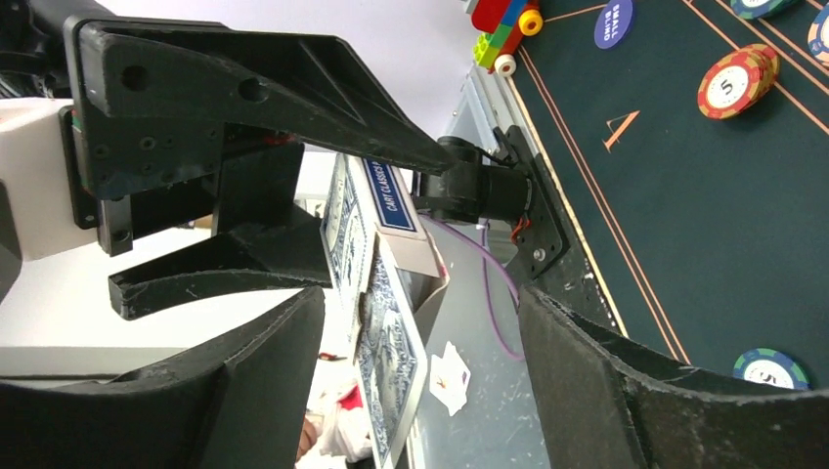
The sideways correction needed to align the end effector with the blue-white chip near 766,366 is 20.8 centimetres to the right.
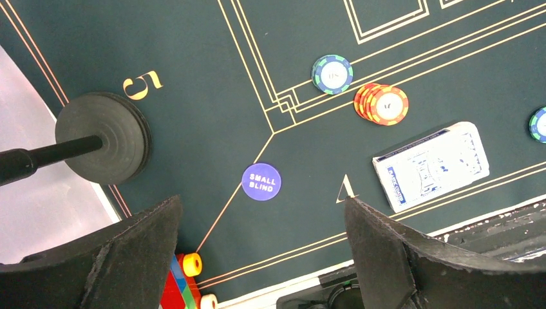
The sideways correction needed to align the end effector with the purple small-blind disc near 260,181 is 1.2 centimetres to the left.
